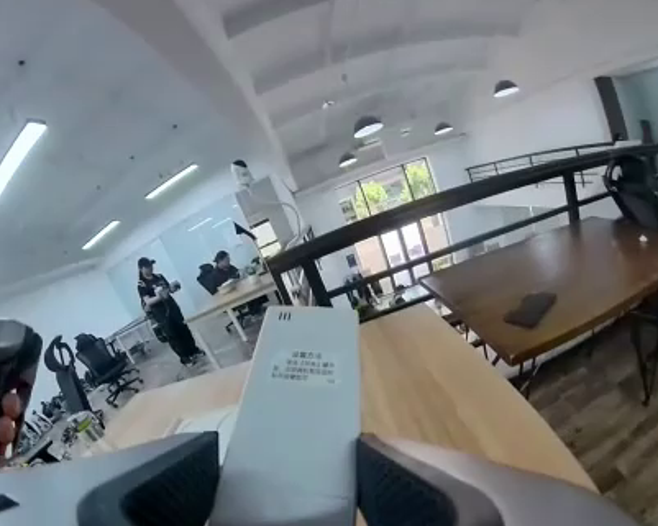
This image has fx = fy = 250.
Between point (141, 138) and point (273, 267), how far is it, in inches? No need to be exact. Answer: Roughly 170 in.
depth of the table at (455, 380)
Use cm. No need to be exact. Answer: It's about 40 cm away.
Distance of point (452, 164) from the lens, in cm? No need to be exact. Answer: The camera is 683 cm from point (452, 164).
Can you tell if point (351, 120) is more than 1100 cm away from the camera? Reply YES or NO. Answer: NO.
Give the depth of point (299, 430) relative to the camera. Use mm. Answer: It's 83 mm away.
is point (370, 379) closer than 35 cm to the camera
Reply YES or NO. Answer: NO.
